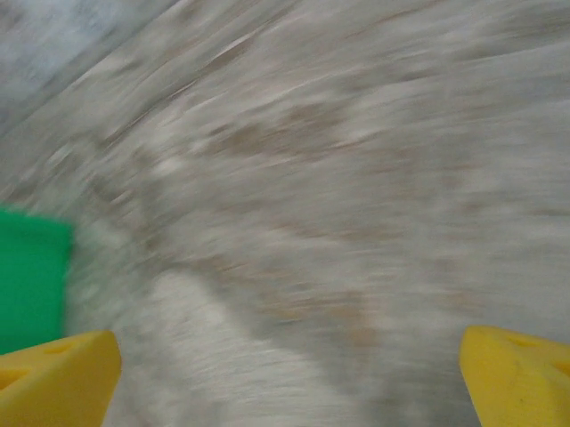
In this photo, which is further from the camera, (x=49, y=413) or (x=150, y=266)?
(x=150, y=266)

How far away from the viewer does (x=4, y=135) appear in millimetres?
504

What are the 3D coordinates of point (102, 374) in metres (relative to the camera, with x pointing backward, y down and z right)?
(-0.086, 0.040, -0.046)

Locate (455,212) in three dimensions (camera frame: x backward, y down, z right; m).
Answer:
(-0.170, -0.001, 0.083)

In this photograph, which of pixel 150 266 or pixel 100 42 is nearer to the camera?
pixel 150 266

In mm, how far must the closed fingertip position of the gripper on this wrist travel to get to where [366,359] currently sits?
95

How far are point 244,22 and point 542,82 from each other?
22.9cm

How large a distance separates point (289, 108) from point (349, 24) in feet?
0.23

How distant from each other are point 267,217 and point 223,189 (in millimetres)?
47

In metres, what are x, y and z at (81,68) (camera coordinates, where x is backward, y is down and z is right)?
(-0.426, -0.181, -0.254)

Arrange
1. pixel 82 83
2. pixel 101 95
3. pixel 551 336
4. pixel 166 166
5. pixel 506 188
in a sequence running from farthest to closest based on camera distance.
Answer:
1. pixel 82 83
2. pixel 101 95
3. pixel 166 166
4. pixel 506 188
5. pixel 551 336

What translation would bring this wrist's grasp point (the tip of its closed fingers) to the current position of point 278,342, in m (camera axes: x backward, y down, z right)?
(-0.104, 0.038, -0.006)

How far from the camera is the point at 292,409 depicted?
0.18 meters

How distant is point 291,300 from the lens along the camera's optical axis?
201 millimetres

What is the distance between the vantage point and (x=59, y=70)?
0.42 m

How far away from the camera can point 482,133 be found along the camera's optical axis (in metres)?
0.17

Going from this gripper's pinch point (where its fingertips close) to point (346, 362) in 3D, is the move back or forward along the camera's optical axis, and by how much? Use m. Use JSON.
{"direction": "forward", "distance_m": 0.083}

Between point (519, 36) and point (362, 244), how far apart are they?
0.14 meters

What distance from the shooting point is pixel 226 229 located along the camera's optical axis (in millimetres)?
241

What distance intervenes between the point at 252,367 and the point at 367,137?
0.15 meters

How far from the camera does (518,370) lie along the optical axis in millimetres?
72

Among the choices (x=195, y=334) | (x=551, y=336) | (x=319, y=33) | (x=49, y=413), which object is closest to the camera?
(x=49, y=413)

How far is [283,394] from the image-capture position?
18.8 centimetres

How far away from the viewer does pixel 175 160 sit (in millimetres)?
290

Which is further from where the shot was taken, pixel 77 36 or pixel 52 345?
pixel 77 36

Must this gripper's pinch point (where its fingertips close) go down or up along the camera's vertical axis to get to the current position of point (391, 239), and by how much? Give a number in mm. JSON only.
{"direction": "up", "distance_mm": 22}

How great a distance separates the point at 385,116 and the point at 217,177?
12.6 cm
